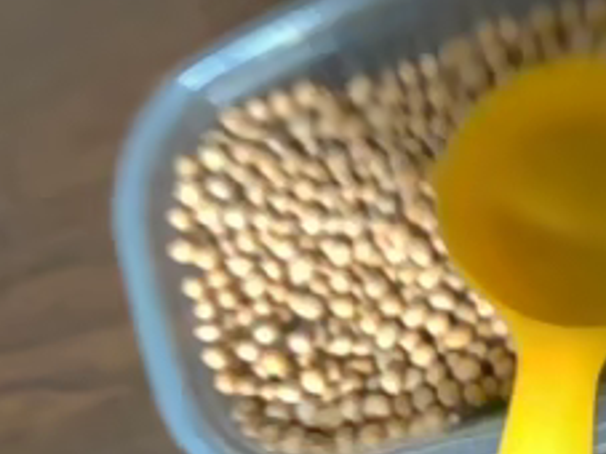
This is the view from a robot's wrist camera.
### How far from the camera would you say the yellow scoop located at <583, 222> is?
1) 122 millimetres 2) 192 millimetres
2

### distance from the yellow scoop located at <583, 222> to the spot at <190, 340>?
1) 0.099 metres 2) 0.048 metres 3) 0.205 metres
1

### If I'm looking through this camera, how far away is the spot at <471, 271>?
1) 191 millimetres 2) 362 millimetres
1

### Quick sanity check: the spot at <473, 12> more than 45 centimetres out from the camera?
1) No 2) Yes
1

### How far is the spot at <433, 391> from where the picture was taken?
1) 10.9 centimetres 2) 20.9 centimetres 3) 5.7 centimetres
2

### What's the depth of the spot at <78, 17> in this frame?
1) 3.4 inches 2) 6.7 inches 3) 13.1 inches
3

